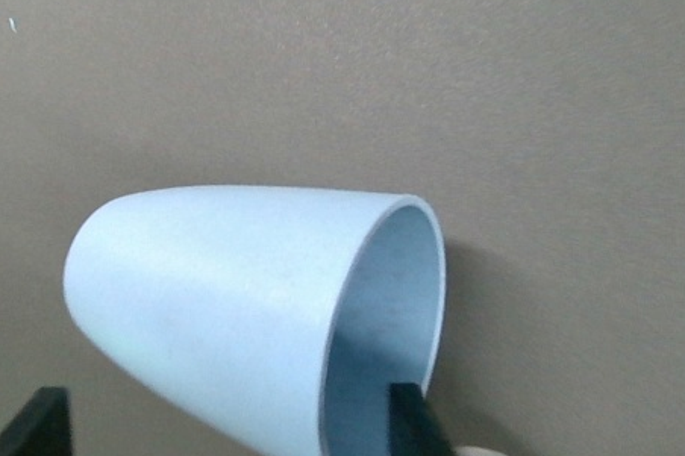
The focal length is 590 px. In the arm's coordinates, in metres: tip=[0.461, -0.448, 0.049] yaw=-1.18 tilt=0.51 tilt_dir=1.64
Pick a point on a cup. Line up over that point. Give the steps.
Cup: pixel (218, 303)
Spot straight below the gripper: (231, 426)
Offset right in the image: about 0.011 m (as if seen from straight overhead; perspective puts the point's pixel left of the landing spot)
Offset up in the image: about 0.037 m
Image right, in the arm's axes = (cos(yaw), sin(yaw)) = (cos(-1.18), sin(-1.18)) = (0.381, -0.925)
Image up, in the arm's axes = (-sin(yaw), cos(yaw)) = (0.925, 0.381)
Move = offset right * image right + offset up * image up = 0.011 * (0.381, -0.925) + 0.037 * (0.925, 0.381) = (0.038, 0.004) m
Target = tip + move = (0.461, -0.448) + (0.038, 0.004) = (0.499, -0.444) m
Length of the move = sqrt(0.038^2 + 0.004^2) = 0.038 m
Lined up before the move (within 0.02 m)? 0.038 >= 0.02, so no
